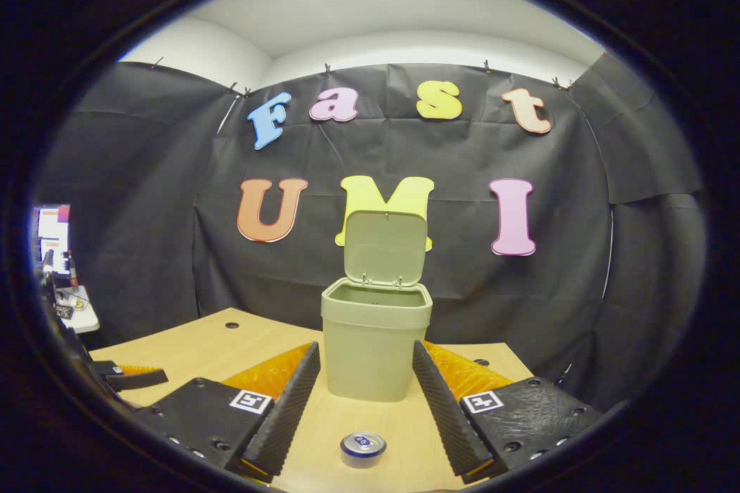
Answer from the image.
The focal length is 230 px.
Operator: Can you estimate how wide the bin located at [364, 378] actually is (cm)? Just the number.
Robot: 18.9
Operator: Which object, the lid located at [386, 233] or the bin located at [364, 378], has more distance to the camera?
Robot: lid
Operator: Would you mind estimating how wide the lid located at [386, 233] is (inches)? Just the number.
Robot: 7.6
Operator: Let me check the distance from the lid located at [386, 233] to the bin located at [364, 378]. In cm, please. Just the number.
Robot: 36.8
